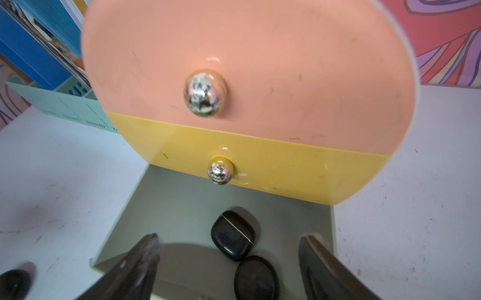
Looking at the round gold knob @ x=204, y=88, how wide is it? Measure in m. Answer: 0.023
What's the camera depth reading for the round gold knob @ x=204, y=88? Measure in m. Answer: 0.084
